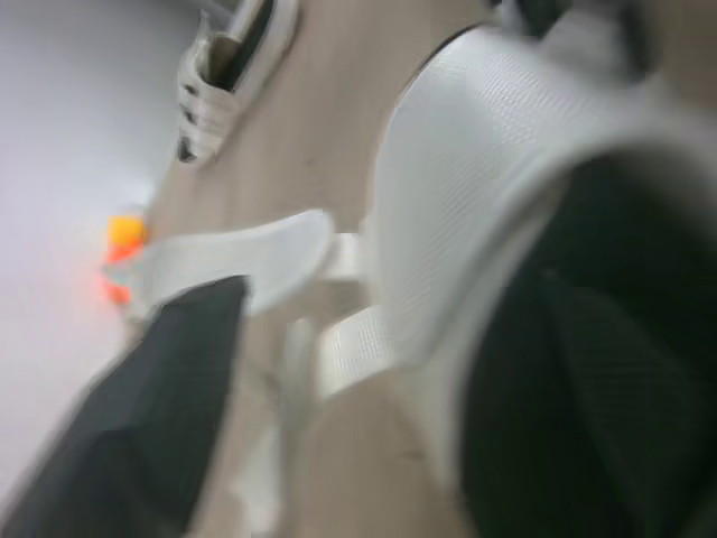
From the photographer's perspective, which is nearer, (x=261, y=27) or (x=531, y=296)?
(x=531, y=296)

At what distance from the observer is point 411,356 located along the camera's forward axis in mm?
106

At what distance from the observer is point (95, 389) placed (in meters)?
0.061

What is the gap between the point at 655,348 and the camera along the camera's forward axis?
72mm

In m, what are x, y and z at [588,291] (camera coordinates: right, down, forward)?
(0.044, 0.004, 0.085)

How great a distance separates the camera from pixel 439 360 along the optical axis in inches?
3.98

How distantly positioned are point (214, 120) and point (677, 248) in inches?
20.27

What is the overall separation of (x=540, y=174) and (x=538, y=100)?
0.021 meters

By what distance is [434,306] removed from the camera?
10.0 cm

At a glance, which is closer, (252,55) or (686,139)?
(686,139)

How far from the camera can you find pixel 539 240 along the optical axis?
0.288 feet

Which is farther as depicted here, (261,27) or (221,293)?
(261,27)

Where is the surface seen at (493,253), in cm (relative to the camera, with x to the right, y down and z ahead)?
(2.7, -0.3, 9.1)

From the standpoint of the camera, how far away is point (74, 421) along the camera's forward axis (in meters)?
0.058

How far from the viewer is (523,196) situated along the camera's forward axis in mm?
86

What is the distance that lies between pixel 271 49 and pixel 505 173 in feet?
1.403

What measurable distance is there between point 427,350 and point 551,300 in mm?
30

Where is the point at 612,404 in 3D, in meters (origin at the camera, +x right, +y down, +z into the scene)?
(0.042, 0.022, 0.073)

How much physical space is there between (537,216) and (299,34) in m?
0.430

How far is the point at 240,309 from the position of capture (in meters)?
0.093
